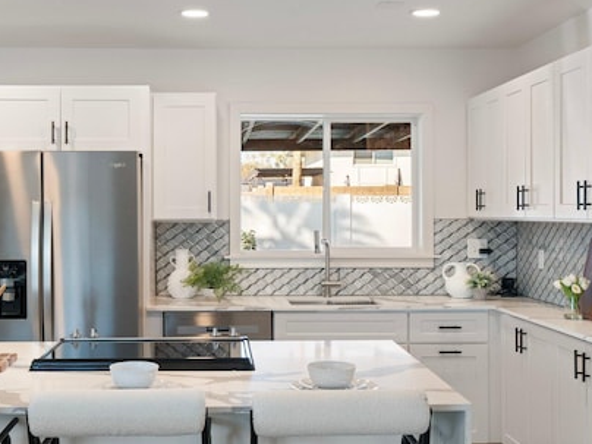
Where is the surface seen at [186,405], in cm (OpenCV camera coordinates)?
(-28, 48, 212)

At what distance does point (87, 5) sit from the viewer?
411cm

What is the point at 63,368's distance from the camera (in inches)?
108

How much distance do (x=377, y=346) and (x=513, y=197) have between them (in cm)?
175

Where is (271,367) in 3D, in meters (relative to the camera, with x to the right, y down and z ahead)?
(-0.09, 0.51, 2.88)

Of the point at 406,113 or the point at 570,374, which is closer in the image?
the point at 570,374

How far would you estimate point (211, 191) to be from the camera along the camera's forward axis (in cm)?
498

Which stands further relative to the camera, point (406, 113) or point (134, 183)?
point (406, 113)

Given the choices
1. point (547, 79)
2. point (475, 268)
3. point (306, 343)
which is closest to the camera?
point (306, 343)

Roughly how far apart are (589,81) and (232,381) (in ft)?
7.33

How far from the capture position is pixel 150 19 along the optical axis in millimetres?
4436

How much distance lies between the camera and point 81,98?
188 inches

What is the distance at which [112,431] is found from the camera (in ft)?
6.94

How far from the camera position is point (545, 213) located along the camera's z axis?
426 cm

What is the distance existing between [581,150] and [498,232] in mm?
1728

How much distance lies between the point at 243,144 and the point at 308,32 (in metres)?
0.99

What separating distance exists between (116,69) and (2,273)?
1.60 meters

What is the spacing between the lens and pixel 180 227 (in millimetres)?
5343

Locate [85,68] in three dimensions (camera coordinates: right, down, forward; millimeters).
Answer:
(-1348, -989, 5190)

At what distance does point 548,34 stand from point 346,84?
125 cm

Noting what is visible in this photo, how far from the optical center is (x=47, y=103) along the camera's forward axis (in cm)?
475

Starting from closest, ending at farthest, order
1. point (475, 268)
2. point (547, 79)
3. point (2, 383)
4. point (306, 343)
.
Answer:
1. point (2, 383)
2. point (306, 343)
3. point (547, 79)
4. point (475, 268)

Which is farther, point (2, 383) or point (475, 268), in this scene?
point (475, 268)
